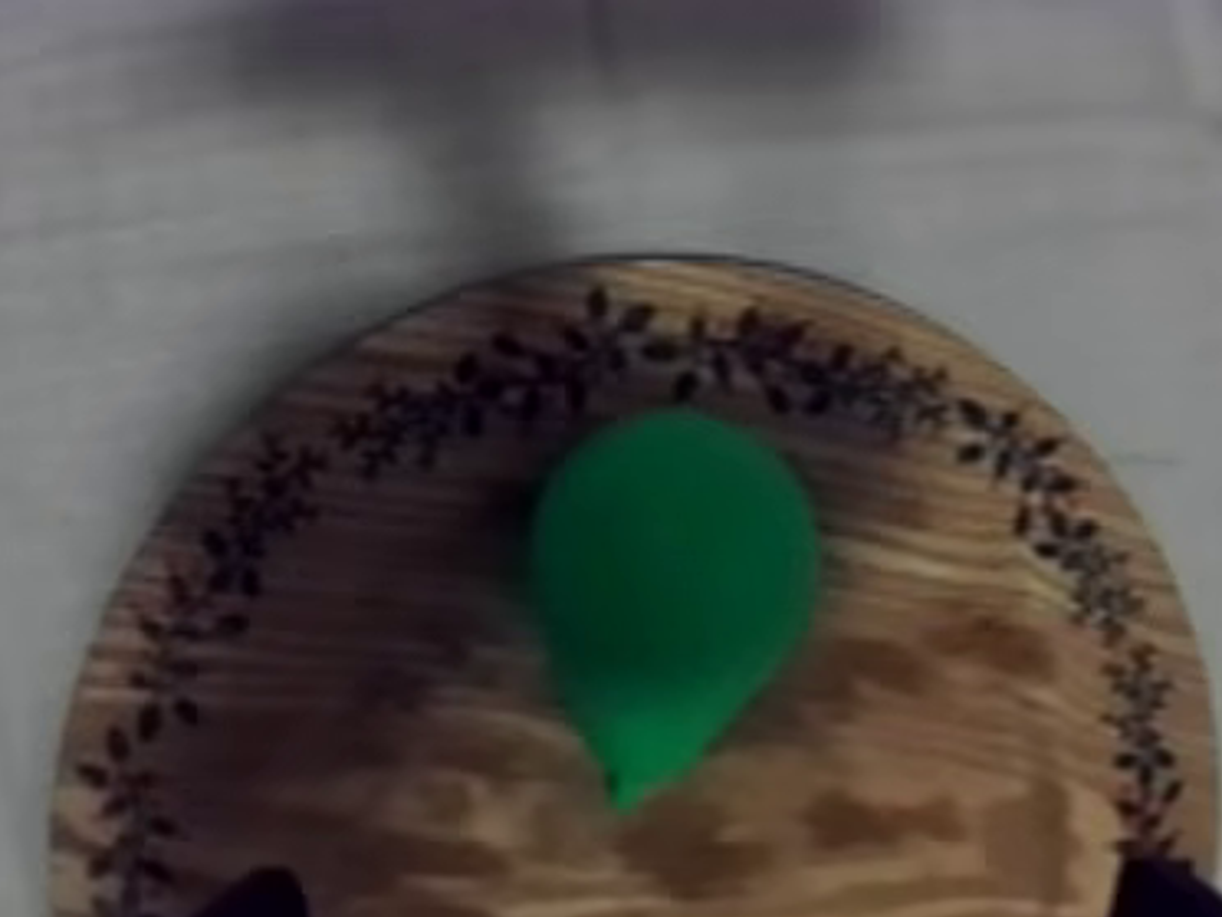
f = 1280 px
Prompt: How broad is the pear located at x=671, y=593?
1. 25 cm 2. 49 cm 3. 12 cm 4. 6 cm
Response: 4

